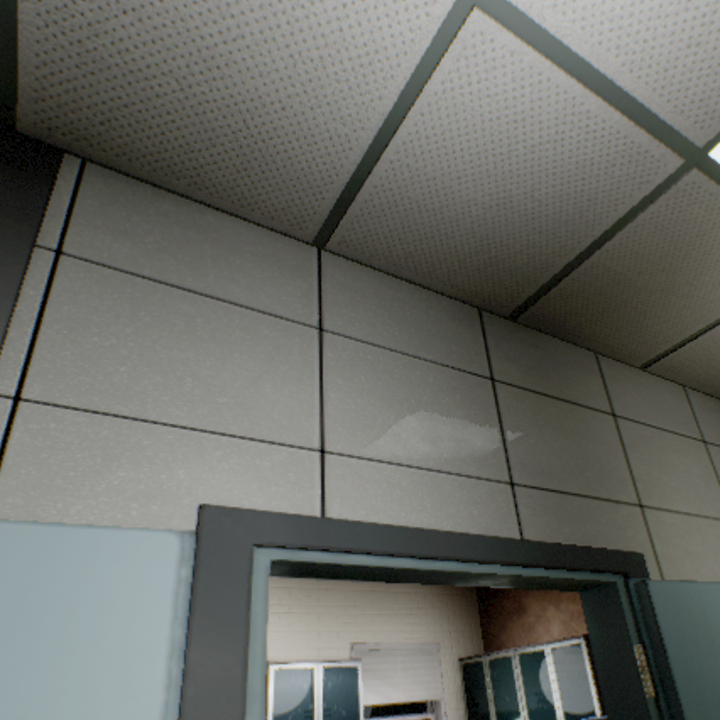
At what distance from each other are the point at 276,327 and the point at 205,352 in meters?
0.28

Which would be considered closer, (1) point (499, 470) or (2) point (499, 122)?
(2) point (499, 122)

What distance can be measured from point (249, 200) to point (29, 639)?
150 cm

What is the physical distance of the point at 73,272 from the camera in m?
1.66

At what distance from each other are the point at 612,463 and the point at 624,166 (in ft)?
4.27

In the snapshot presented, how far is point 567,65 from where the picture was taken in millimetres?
1667

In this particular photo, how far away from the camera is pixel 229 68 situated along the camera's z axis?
5.46 ft

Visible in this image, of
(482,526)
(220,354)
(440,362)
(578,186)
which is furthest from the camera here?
(440,362)

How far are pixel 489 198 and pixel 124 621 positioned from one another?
175 cm

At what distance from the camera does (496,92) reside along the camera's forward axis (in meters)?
1.72

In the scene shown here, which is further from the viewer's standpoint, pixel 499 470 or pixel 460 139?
pixel 499 470

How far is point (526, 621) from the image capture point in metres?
6.62

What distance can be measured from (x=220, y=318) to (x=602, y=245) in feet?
5.06

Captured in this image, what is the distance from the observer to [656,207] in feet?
6.80

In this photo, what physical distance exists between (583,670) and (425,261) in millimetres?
5038

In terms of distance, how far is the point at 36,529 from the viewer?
1082mm

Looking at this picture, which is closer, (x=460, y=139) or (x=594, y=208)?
(x=460, y=139)

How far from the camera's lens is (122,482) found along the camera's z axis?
140 centimetres

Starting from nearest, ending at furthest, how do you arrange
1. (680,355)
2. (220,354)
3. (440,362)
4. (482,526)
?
1. (220,354)
2. (482,526)
3. (440,362)
4. (680,355)

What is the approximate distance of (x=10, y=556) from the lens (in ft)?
3.41

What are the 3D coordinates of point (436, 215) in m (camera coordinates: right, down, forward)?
(0.30, -0.53, 2.09)

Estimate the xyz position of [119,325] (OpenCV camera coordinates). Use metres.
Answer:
(-0.68, -0.09, 1.64)

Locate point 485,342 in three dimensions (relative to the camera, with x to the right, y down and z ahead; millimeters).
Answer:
(582, -70, 2449)
